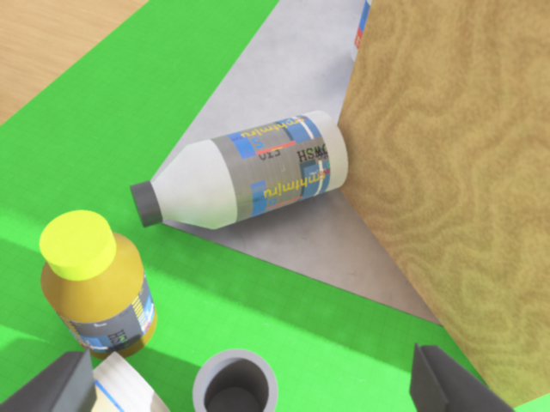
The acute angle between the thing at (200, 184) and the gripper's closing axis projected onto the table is 25°.
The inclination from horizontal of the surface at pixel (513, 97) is 90°.
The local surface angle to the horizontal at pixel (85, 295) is 61°.
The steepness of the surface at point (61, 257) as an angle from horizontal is 0°.
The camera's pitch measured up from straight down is 37°.
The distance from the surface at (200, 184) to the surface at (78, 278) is 10 centimetres.
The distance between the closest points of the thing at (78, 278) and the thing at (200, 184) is 3 centimetres.
